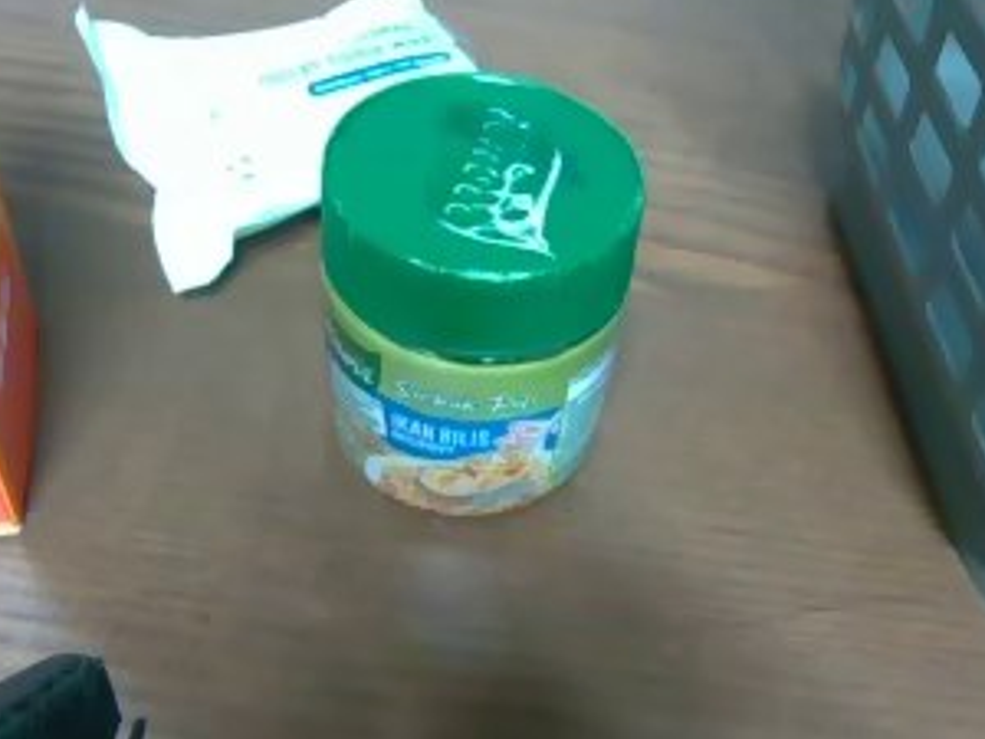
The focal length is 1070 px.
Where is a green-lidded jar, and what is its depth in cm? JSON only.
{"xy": [481, 172], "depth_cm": 21.5}
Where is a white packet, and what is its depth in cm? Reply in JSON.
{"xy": [224, 106], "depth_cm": 28.8}
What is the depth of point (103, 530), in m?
0.238
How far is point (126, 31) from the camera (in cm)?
29.5
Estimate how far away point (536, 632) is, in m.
0.240
